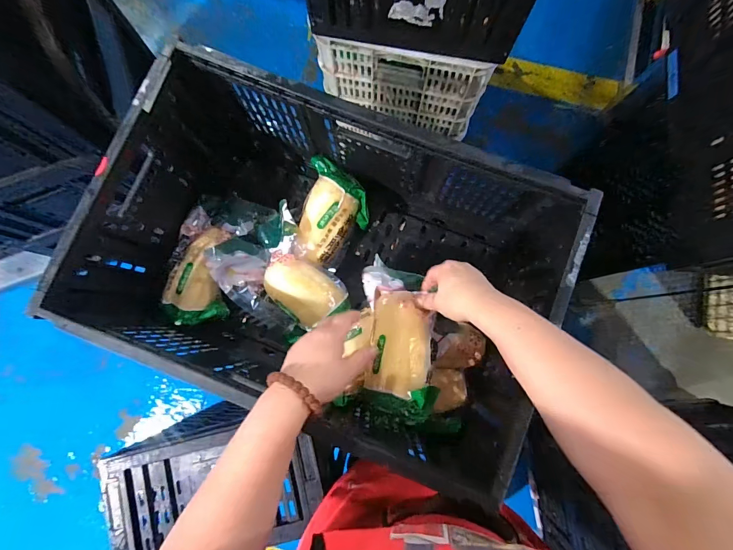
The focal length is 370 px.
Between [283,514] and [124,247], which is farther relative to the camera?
[283,514]

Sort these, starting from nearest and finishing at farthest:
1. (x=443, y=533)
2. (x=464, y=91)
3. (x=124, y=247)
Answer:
(x=443, y=533) → (x=124, y=247) → (x=464, y=91)

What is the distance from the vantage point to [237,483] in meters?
0.324

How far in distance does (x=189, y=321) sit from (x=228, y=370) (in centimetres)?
11.7

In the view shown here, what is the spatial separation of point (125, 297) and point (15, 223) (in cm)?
52.4

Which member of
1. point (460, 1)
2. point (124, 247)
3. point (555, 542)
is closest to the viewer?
point (124, 247)

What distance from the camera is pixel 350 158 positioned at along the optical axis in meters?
0.656

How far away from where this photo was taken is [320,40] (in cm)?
79.5

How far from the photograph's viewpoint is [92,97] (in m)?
0.711

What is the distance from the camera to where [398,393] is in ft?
1.555

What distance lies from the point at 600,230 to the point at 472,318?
1.240 meters

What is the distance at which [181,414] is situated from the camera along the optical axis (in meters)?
1.264

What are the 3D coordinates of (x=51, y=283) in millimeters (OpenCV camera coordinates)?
(-381, 11, 445)

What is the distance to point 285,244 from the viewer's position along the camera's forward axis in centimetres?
59.0

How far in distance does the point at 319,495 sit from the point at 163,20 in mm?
1884

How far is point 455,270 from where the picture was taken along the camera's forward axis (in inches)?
17.52

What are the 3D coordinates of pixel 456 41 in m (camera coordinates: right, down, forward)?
(0.175, -0.456, 0.718)

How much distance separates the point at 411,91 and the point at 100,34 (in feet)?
2.451

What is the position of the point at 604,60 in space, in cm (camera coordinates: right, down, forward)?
(107.0, -96.5, 165.3)

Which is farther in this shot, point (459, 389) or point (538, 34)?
point (538, 34)

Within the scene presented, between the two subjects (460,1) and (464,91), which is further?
(464,91)

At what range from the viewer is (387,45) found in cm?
76.9

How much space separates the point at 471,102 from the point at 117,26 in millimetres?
998
